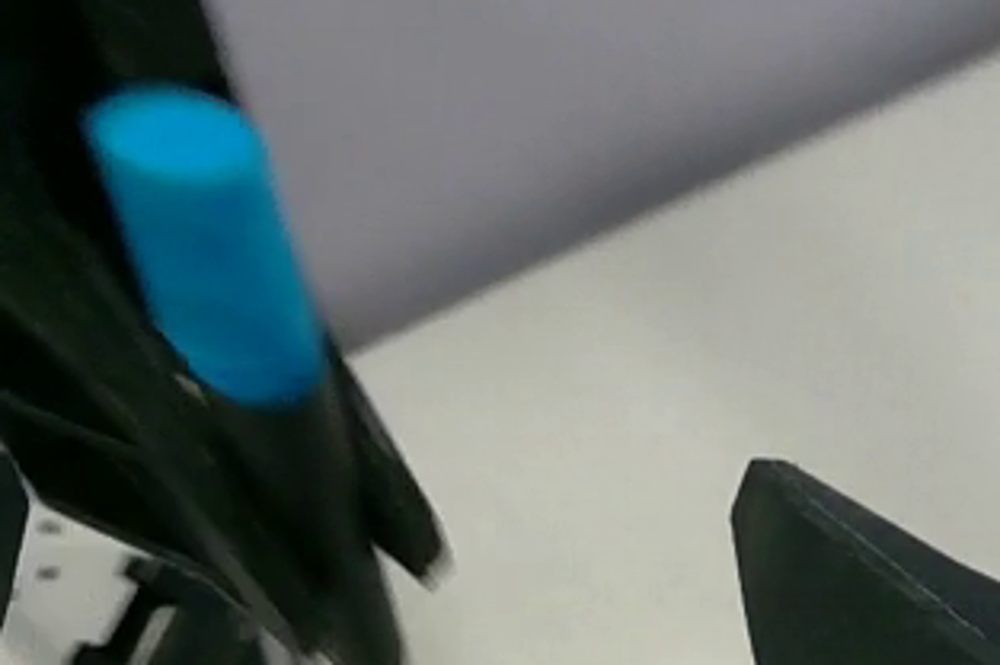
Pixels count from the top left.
Operator: Along its longest axis, how long is the blue cap?
Robot: Roughly 43 millimetres
Operator: what depth is the blue cap at
Robot: Roughly 143 millimetres
